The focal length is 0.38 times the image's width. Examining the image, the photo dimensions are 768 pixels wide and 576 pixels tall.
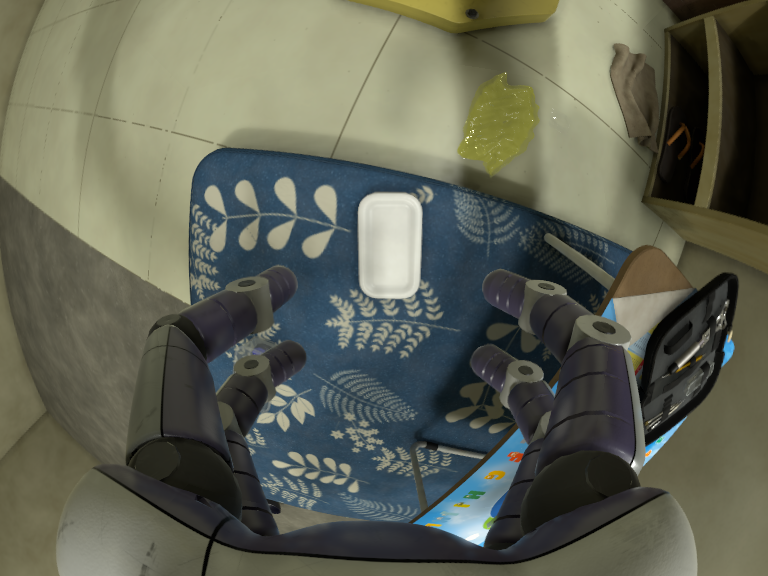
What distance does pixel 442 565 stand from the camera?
25 mm

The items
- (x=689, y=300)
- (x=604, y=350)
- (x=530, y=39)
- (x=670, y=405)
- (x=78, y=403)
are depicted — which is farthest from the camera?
(x=78, y=403)

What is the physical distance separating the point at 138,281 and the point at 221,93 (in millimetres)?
545

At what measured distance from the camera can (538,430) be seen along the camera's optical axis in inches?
4.88

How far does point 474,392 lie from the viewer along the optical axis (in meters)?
0.572

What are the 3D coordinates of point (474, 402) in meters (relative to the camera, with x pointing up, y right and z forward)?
(-0.252, 0.199, 0.583)

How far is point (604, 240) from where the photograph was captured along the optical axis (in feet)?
1.503

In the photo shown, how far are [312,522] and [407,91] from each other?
5.242 ft

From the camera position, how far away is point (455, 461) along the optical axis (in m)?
0.661

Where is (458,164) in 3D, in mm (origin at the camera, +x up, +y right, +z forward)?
(233, 140, 500)

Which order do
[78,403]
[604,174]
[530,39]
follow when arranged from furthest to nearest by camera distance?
[78,403]
[604,174]
[530,39]

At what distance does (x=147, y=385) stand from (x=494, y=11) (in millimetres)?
678

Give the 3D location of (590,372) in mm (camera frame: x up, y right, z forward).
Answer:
(-27, 66, 73)

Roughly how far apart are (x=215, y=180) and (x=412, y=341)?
18.46 inches

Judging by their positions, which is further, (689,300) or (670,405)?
(670,405)

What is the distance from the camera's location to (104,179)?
0.503 meters

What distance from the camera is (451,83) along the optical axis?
0.443 meters

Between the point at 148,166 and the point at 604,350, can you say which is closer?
the point at 604,350

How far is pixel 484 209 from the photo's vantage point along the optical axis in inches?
17.49

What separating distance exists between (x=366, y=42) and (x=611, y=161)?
0.580 m

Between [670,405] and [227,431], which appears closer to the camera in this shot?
[227,431]

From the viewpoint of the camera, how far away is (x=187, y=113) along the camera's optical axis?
46.0 centimetres

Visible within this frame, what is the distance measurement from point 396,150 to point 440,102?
12.9 cm
